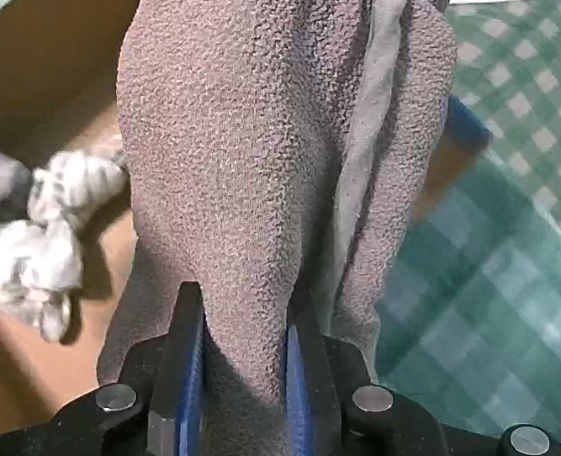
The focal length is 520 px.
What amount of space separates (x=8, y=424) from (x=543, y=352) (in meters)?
0.339

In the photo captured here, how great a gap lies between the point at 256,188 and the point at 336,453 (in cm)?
5.3

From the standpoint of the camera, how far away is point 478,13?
2.283ft

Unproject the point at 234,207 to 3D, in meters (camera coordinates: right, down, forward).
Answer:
(-0.009, -0.004, 0.102)

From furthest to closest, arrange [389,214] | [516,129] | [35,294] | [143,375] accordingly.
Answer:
1. [516,129]
2. [35,294]
3. [389,214]
4. [143,375]

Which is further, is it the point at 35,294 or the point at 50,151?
the point at 50,151

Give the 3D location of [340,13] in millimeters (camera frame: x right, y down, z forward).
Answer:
(13, -43, 98)

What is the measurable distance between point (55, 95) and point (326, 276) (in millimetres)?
282

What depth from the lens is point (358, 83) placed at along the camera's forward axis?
0.342 feet

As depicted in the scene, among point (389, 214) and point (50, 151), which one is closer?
point (389, 214)

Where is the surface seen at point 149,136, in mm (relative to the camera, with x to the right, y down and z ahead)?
(-27, -19, 105)

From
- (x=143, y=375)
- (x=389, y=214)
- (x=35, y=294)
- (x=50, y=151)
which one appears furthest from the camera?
(x=50, y=151)

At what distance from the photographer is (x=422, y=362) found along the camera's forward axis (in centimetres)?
30.6

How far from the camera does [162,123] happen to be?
0.103 metres

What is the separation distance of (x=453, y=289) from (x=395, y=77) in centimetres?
23.4

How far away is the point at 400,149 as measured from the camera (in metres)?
0.110

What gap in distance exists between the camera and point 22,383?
305mm

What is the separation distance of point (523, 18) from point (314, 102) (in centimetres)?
74.1

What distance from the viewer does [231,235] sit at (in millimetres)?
103

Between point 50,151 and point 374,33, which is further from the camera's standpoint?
point 50,151

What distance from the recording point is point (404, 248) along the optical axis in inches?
12.44

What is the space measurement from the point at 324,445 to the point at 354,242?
5.4cm

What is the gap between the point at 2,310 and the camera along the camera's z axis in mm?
312
